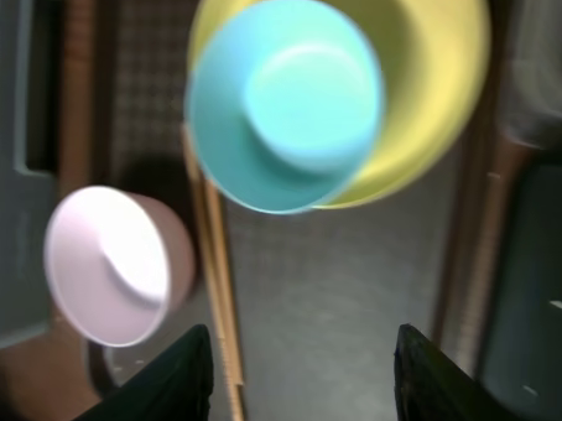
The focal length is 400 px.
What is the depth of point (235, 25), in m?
0.233
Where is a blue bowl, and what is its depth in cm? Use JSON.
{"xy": [286, 89], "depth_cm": 27.1}
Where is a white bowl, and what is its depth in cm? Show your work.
Pixel: (119, 256)
Edges: (45, 266), (193, 266)
Size in pixels = 193 - 45 = 148 px
Physical size ≈ 11.7 cm
Distance = focal length * physical size / size in pixels = 400 * 11.7 / 148 = 31.6 cm
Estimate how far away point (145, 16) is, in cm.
31.3
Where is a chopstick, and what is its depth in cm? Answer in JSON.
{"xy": [229, 342], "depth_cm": 31.6}
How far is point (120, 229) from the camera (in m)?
0.333
